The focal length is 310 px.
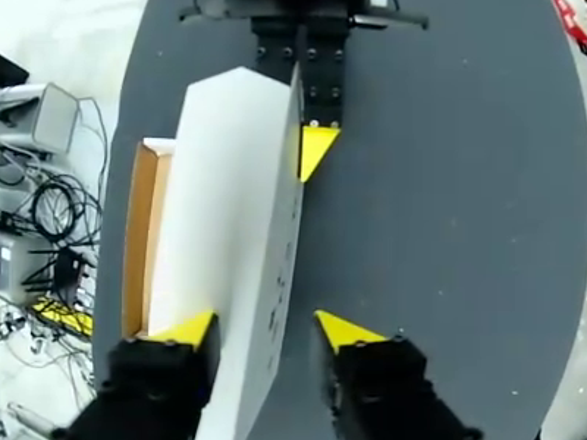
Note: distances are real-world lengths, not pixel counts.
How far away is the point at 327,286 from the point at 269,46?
22.3 centimetres

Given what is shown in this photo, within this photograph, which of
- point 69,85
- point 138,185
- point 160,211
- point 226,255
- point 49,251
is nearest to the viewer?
point 226,255

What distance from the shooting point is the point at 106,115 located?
917 millimetres

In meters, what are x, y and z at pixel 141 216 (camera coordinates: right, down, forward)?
(-0.147, -0.002, 0.274)

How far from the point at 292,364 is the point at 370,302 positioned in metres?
0.10

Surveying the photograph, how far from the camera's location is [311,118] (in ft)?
0.51

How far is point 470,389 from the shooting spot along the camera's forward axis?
1.003ft

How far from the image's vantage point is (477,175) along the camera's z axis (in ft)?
1.01

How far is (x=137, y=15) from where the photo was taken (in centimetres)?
102.0

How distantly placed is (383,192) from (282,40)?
0.19 m

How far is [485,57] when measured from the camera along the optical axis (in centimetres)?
31.1

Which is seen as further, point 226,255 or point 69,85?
point 69,85

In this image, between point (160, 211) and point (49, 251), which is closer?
point (160, 211)

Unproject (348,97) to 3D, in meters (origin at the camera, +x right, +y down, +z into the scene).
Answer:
(0.059, -0.126, 0.299)

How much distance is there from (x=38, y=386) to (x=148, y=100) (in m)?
1.69

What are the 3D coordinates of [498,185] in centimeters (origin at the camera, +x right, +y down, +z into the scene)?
(24.7, -3.5, 30.9)

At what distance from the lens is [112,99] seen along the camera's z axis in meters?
0.92

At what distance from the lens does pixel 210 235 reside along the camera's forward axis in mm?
127

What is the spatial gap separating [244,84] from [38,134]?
3.366 feet

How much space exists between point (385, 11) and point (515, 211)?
0.997 feet

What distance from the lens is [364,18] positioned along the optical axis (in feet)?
0.44

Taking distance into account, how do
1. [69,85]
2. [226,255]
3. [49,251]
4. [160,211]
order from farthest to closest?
[69,85] → [49,251] → [160,211] → [226,255]
